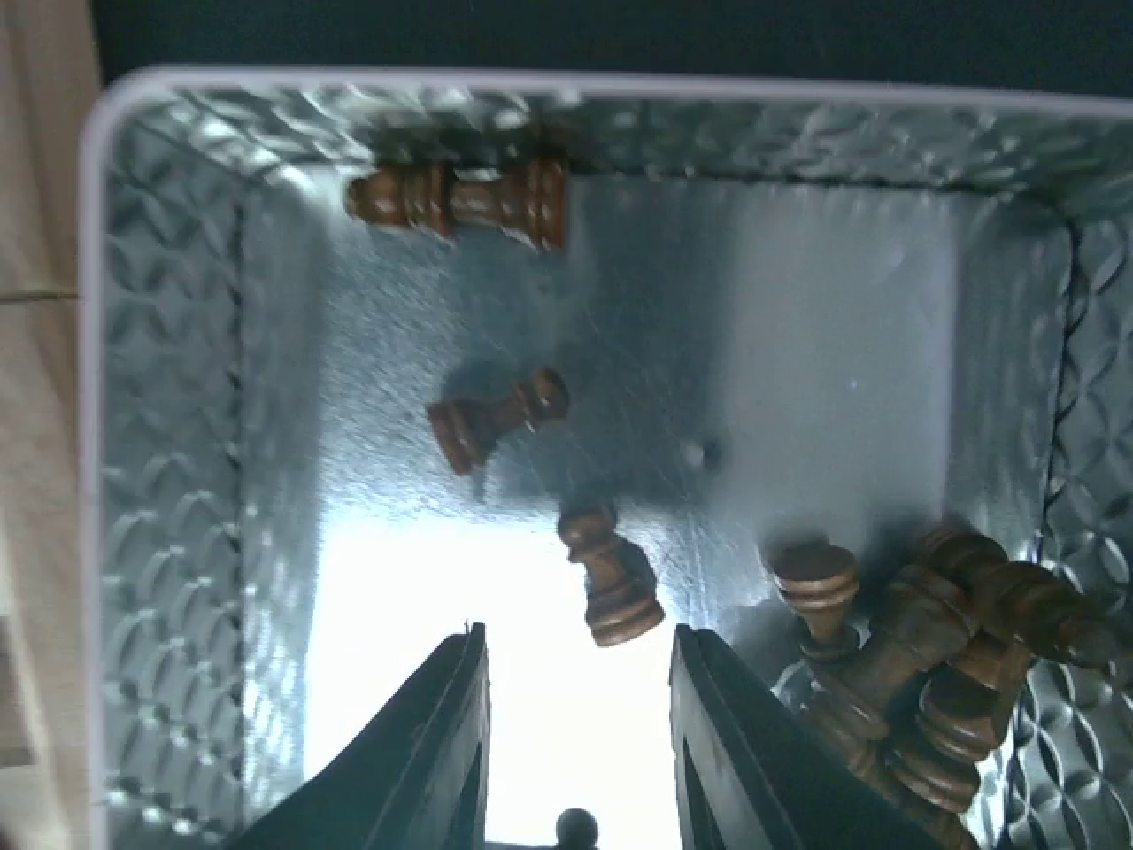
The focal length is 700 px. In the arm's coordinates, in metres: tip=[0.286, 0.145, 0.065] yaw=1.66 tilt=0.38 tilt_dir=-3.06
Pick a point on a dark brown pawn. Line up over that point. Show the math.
Dark brown pawn: pixel (470, 425)
Where the gripper would land: (577, 576)
Offset right in the image ≈ -0.020 m
Offset up in the image ≈ 0.031 m
Image right, in the arm's axes = (cos(yaw), sin(yaw)) = (cos(1.66), sin(1.66)) = (-0.089, 0.996)
Image up, in the arm's axes = (-sin(yaw), cos(yaw)) = (-0.996, -0.089)
Move = offset right × image right + offset up × image up = -0.020 × (-0.089, 0.996) + 0.031 × (-0.996, -0.089) = (-0.029, -0.023) m
Target = tip + move = (0.286, 0.145) + (-0.029, -0.023) = (0.257, 0.122) m
Distance to move = √((-0.029)² + (-0.023)²) = 0.037 m
Lined up to begin with (within 0.02 m)? 0.037 ≥ 0.02, so no
